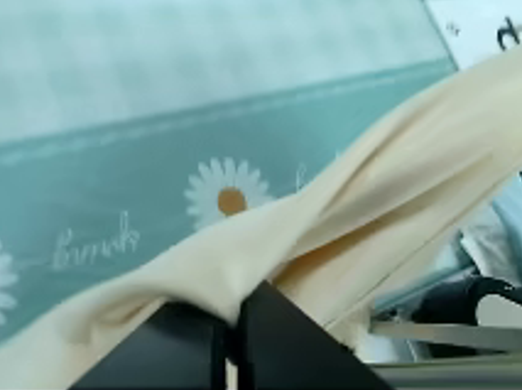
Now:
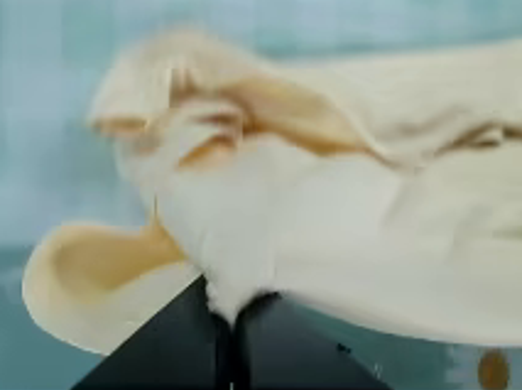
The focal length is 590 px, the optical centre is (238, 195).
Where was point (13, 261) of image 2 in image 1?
out of view
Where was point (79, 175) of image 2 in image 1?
out of view
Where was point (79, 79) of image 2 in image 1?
out of view
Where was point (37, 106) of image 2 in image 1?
out of view
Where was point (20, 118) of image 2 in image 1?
out of view
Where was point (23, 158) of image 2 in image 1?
out of view
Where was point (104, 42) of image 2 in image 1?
out of view
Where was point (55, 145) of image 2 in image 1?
out of view
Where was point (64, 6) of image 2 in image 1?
out of view
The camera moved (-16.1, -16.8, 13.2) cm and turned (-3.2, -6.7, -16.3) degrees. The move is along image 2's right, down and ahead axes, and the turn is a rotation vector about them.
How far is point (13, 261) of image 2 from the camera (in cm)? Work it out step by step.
Same point in image 1: out of view, so can't triangulate
Depth by eye ≈ 40.4 cm
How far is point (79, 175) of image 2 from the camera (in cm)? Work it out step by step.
Same point in image 1: out of view, so can't triangulate
Depth by eye ≈ 42.6 cm
